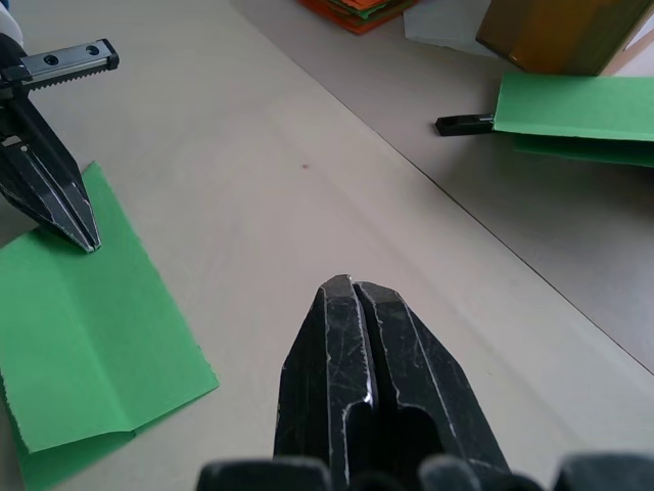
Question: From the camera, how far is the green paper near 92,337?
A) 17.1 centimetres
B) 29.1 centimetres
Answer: A

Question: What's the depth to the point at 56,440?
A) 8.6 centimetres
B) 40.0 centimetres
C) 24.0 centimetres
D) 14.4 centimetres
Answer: D

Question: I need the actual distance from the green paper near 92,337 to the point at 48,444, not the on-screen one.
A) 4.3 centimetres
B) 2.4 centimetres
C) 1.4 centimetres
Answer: A

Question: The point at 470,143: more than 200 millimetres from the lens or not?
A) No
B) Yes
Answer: B

